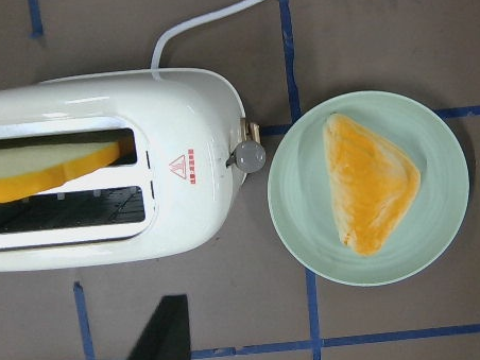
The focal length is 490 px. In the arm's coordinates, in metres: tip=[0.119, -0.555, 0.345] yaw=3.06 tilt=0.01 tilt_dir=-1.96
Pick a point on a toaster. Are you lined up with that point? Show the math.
Toaster: at (153, 204)
Spot straight below the gripper: (310, 153)
Gap right in the picture ≈ -0.115 m
Gap up in the picture ≈ -0.012 m
Picture right, in the arm's axes = (cos(yaw), sin(yaw)) = (cos(3.06), sin(3.06)) = (-0.997, 0.082)
Picture up, in the arm's axes = (-sin(yaw), cos(yaw)) = (-0.082, -0.997)
Move = gap right · picture right + gap up · picture up = -0.115 · (-0.997, 0.082) + (-0.012) · (-0.082, -0.997) = (0.116, 0.003) m
Goal = tip + move = (0.119, -0.555) + (0.116, 0.003) = (0.235, -0.552) m
Distance to move = √(0.116² + 0.003²) = 0.116 m
Lined up (within 0.02 m)? 0.116 ≥ 0.02, so no
